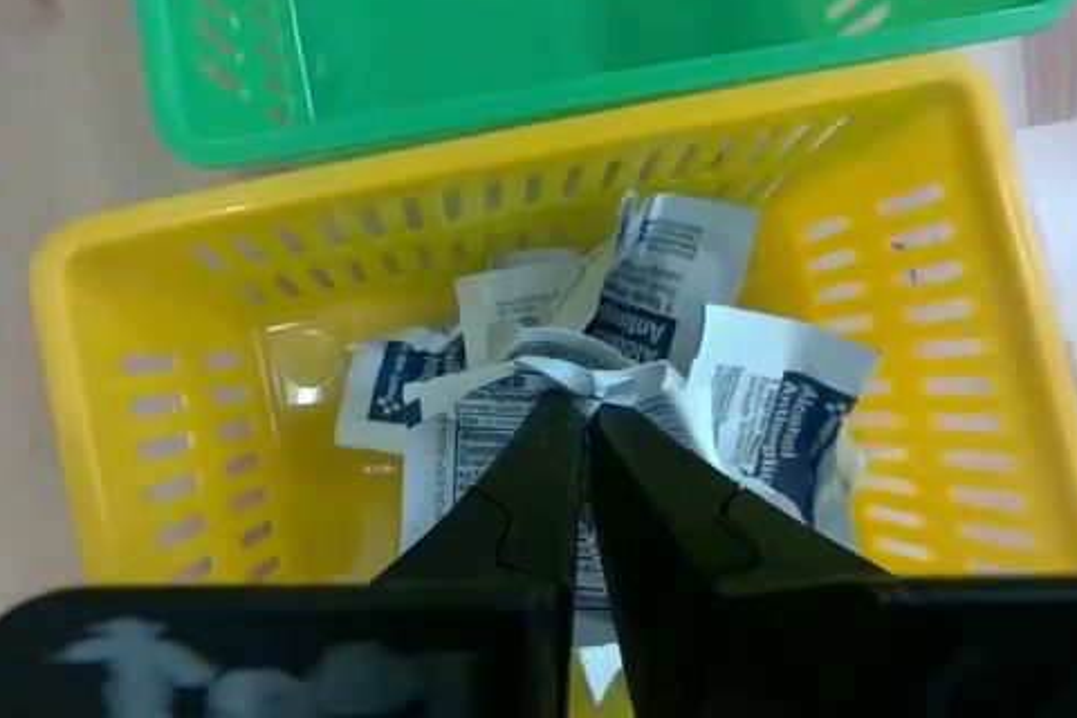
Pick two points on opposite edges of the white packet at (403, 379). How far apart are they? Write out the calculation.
Physical size ~ 2.5 cm
Endpoints: (388, 451), (414, 328)
Apparent size = sqrt((414 - 388)**2 + (451 - 328)**2) = 126 px
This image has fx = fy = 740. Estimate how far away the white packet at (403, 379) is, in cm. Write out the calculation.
Depth = focal length * physical size / apparent size = 740 * 2.5 / 126 = 14.7 cm
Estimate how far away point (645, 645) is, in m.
0.077
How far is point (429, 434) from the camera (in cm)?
12.1
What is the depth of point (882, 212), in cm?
14.6
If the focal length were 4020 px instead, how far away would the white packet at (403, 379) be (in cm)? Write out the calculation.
Depth = focal length * physical size / apparent size = 4020 * 2.5 / 126 = 79.8 cm
